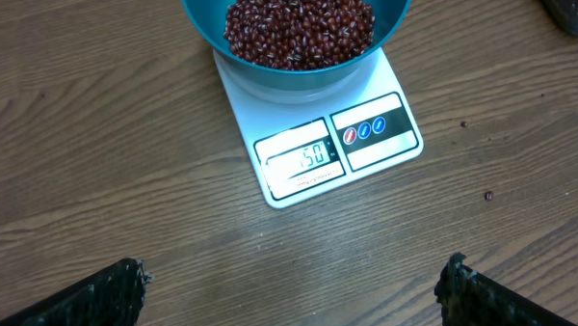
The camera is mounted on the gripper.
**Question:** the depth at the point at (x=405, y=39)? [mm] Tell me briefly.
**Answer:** 325 millimeters.

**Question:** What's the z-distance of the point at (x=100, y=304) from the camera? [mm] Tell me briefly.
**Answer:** Maybe 78 millimeters.

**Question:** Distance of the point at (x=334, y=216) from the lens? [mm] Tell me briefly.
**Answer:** Close to 282 millimeters.

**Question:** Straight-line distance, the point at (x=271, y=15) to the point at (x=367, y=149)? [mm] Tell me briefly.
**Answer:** Approximately 143 millimeters.

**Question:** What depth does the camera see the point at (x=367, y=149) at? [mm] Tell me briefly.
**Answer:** Estimated at 279 millimeters.

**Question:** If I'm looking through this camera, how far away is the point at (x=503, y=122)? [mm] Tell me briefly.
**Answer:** Approximately 301 millimeters.

